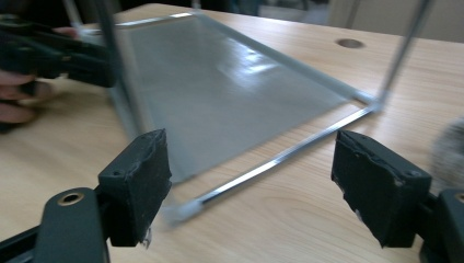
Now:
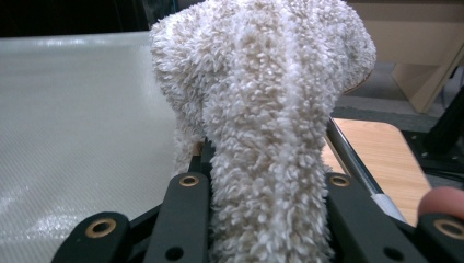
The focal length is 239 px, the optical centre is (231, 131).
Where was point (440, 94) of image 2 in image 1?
out of view
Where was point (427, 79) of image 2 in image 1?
out of view
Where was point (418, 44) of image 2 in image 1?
out of view
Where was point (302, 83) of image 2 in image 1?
out of view
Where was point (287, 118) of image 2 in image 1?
out of view
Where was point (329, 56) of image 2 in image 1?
out of view
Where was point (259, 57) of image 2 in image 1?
out of view
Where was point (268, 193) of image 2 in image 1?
out of view
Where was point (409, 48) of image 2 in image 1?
out of view
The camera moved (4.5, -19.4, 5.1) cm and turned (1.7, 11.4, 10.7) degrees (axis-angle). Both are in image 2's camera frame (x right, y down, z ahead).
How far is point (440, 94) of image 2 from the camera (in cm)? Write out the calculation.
In image 1: out of view, so can't triangulate
Depth by eye ≈ 170.1 cm
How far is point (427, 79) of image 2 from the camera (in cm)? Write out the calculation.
In image 1: out of view, so can't triangulate
Depth by eye ≈ 154.8 cm
